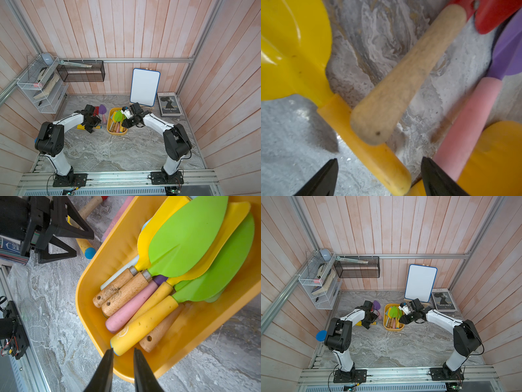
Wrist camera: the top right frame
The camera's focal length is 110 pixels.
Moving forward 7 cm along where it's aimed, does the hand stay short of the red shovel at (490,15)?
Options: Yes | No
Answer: No
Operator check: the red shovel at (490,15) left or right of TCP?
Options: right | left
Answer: right
